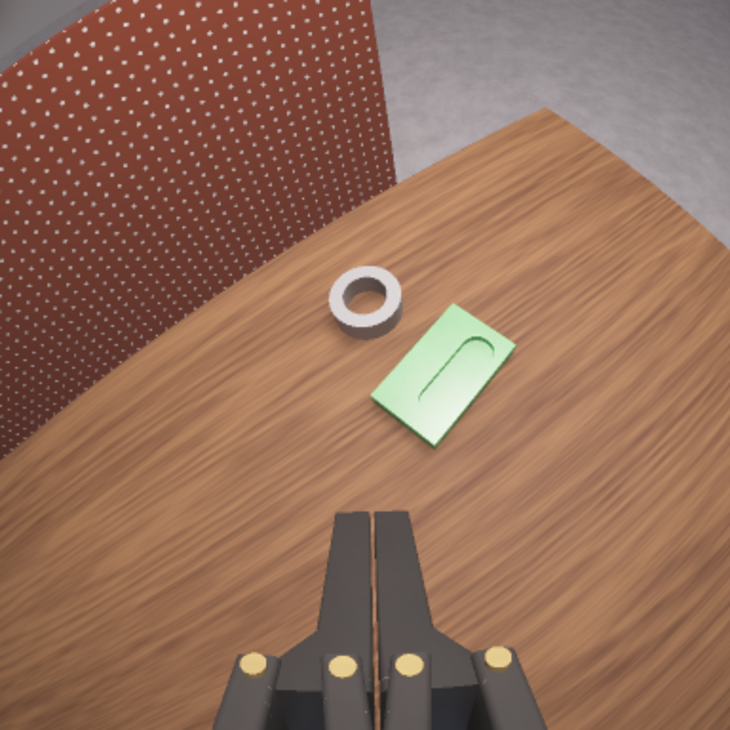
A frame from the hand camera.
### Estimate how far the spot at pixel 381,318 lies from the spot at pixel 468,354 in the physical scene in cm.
6 centimeters

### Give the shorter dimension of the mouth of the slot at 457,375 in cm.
2 centimeters

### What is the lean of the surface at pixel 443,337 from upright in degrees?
90°

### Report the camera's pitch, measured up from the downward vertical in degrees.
26°

